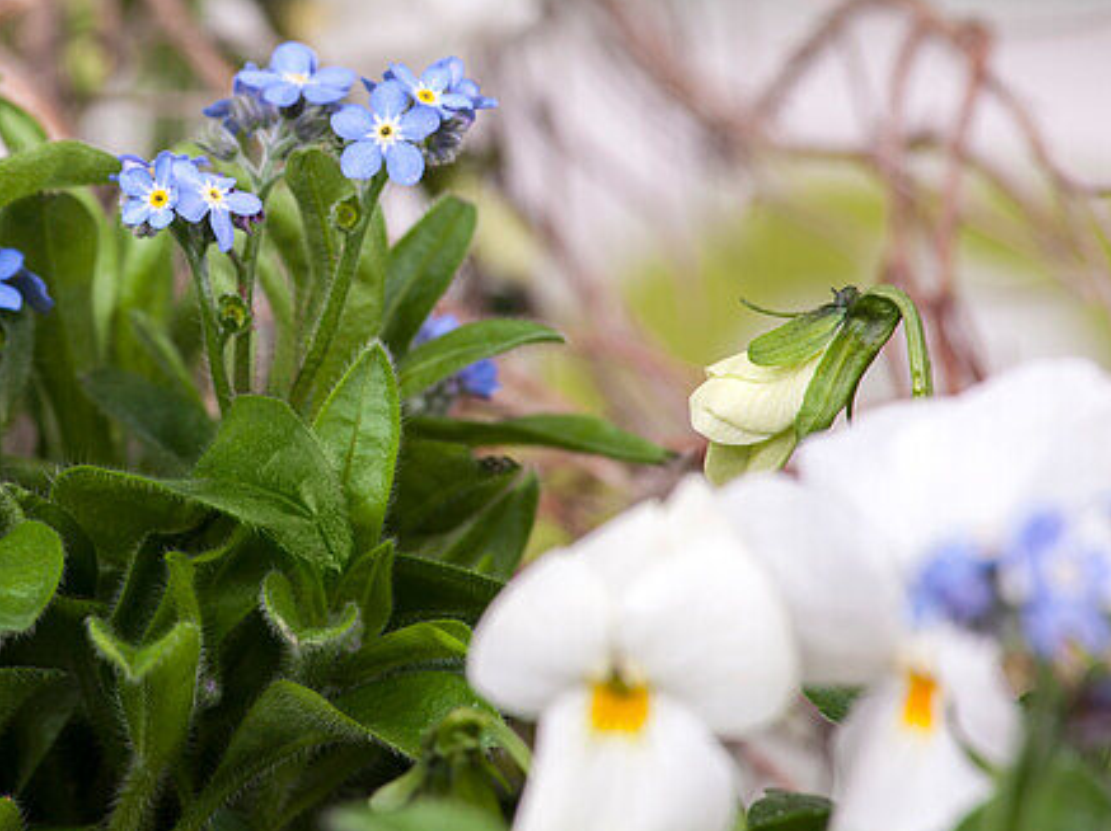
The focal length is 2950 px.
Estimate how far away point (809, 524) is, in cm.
21.4
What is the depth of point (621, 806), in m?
0.215
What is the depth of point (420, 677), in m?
0.251
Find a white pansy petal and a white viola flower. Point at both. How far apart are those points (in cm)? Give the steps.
White pansy petal: pixel (705, 621), depth ≈ 21.5 cm
White viola flower: pixel (888, 550), depth ≈ 21.7 cm
Difference across the image ≈ 1.4 cm
Depth difference = 21.7 − 21.5 = 0.2 cm
Total distance = √(difference across the image² + depth difference²) = √(1.4² + 0.2²) = 1.4 cm
